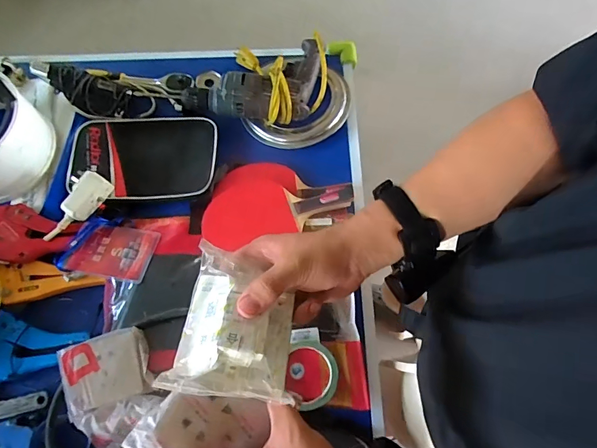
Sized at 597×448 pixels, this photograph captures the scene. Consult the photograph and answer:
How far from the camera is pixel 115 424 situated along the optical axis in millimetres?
546

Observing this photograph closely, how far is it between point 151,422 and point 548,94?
43.0 cm

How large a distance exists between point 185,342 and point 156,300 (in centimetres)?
34.3

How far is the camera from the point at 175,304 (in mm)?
634

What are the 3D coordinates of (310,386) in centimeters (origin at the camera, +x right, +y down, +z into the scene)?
(1.7, 24.0, 59.1)

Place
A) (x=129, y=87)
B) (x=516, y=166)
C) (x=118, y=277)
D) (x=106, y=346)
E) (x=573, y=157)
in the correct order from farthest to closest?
(x=129, y=87) → (x=118, y=277) → (x=106, y=346) → (x=516, y=166) → (x=573, y=157)

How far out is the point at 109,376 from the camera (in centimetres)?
56.2

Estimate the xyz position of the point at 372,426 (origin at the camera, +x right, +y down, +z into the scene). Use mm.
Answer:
(110, 302, 597)

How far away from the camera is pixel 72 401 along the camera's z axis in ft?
1.80

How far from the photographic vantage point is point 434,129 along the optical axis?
7.201ft

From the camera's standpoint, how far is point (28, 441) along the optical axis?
21.58 inches

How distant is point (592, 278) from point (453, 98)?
2.15 metres

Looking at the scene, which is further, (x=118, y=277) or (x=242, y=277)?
(x=118, y=277)

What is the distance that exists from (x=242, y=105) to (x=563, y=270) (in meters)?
0.58

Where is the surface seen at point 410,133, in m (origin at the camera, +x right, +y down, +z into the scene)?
(0.611, -0.494, 2.186)

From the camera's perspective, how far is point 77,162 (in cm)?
73.3

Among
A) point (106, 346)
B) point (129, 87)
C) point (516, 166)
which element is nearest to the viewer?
point (516, 166)

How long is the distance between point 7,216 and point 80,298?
0.632 ft

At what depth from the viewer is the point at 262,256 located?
14.35 inches

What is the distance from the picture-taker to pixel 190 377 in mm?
298

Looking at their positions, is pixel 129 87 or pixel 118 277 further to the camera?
pixel 129 87

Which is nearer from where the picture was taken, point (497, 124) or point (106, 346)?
point (497, 124)

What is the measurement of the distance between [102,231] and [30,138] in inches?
8.30
